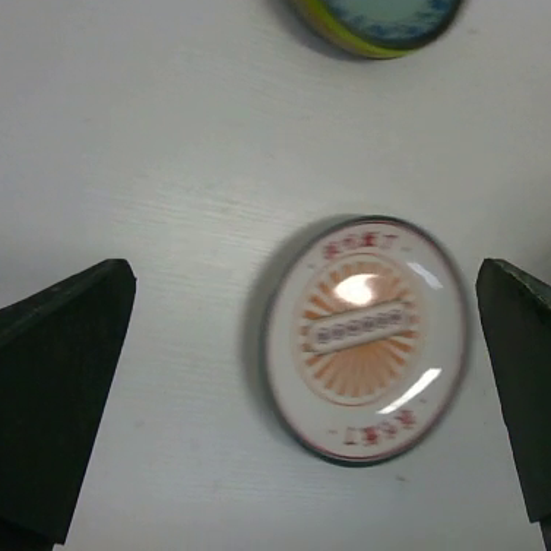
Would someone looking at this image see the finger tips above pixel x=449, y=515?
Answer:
yes
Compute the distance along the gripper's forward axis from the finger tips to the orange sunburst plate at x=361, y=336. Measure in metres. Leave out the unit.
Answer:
0.110
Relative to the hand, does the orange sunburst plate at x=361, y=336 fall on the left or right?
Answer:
right
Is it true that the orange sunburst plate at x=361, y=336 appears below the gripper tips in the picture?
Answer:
yes
